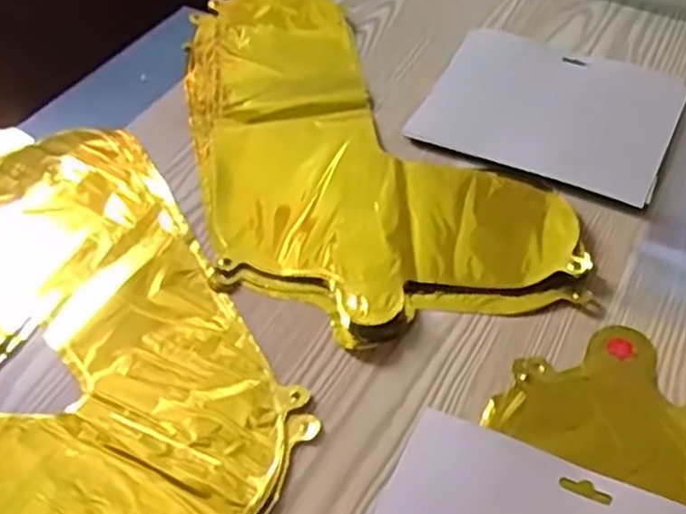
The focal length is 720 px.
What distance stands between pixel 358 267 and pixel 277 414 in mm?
116

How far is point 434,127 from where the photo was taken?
0.588 meters

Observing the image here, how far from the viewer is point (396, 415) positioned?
411 millimetres

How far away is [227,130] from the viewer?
599mm

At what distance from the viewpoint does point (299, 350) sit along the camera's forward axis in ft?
1.461

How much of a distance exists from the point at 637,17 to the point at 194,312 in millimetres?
524

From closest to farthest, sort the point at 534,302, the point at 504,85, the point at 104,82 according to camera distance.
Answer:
the point at 534,302, the point at 504,85, the point at 104,82

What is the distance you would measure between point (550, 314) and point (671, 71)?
317 millimetres

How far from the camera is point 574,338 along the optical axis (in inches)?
17.26

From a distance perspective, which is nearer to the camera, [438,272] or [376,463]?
[376,463]

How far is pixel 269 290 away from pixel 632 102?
0.349 m

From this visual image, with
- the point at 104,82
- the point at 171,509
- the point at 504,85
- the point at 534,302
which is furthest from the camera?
the point at 104,82

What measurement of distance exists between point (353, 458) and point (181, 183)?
0.884ft

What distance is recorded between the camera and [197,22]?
72.0cm

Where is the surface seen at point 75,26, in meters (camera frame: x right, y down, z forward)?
(-0.364, -0.316, 1.013)

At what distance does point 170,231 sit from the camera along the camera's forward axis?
52.1 centimetres

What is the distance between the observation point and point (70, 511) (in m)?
0.383

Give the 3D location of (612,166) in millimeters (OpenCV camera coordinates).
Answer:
(210, -70, 542)

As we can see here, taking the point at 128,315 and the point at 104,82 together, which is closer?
the point at 128,315

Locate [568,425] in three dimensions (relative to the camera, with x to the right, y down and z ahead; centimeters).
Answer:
(12.8, 9.6, 39.8)

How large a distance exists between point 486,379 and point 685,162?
0.846 ft

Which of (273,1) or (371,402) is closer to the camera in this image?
(371,402)

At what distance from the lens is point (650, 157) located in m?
0.543
